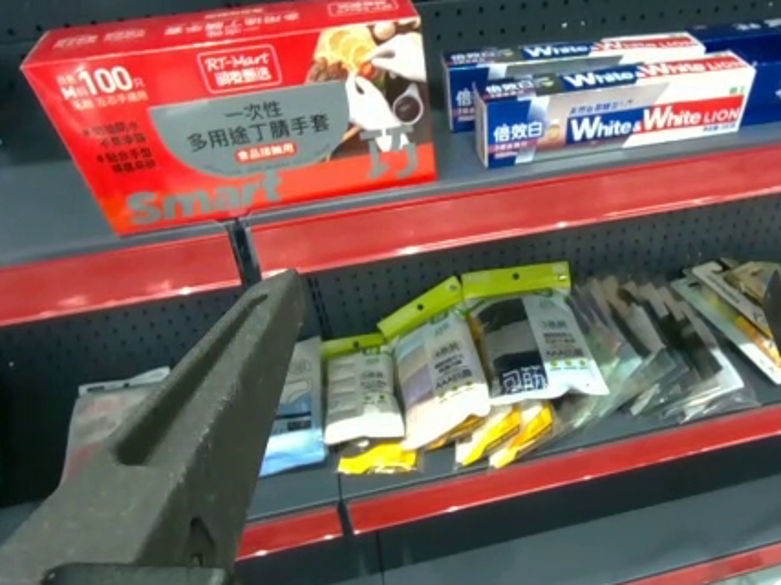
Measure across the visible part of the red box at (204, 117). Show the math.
Physical size ≈ 22.8 cm
Opposite edges: (60, 135), (427, 90)
Size in the image = sqrt((427 - 60)^2 + (135 - 90)^2) = 370 px
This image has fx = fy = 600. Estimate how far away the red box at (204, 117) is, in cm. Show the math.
Distance from the camera = focal length * physical size / size in the image = 600 * 22.8 / 370 = 37.0 cm
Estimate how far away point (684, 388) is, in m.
0.77
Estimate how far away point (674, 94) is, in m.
0.46
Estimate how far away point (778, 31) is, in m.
0.53
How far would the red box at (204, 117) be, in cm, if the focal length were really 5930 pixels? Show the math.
Distance from the camera = focal length * physical size / size in the image = 5930 * 22.8 / 370 = 365.4 cm
